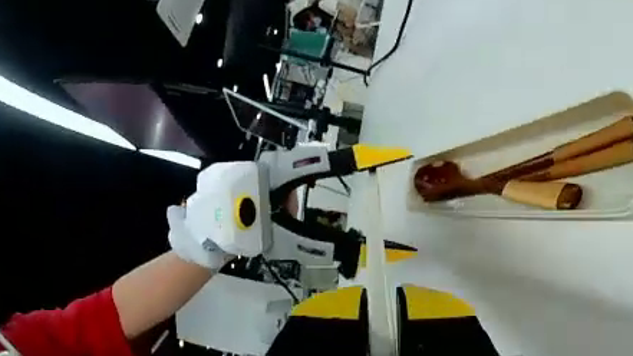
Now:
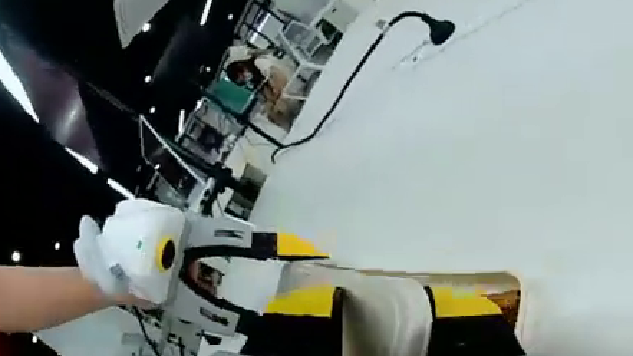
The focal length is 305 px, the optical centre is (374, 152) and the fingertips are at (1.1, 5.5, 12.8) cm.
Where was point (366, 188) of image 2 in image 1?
[460, 73]
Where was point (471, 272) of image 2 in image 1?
[585, 101]
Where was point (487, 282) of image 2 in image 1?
[600, 114]
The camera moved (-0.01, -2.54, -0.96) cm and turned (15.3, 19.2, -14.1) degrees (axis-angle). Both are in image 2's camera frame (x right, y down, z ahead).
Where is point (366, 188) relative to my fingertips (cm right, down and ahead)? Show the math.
In image 1: (460, 73)
Lens distortion: too large to triangulate
Depth by eye ≈ 33.2 cm
Right of the camera = (x - centre x) * depth / focal length = (366 - 374) * 33.2 / 305 = -0.9 cm
Down from the camera = (y - centre y) * depth / focal length = (188 - 152) * 33.2 / 305 = 3.9 cm
From the fingertips = (right, down, depth) - fingertips = (-0.9, 3.9, 33.2) - (1.1, 5.5, 12.8) = (-2.0, -1.6, 20.4) cm
Between the fingers? no
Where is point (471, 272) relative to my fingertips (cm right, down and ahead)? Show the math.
In image 1: (585, 101)
Lens distortion: too large to triangulate
Depth by eye ≈ 15.0 cm
Right of the camera ≈ 5.2 cm
Down from the camera ≈ 6.5 cm
From the fingertips = (right, down, depth) - fingertips = (5.2, 6.5, 15.0) - (1.1, 5.5, 12.8) = (4.1, 1.0, 2.2) cm
Between the fingers? no
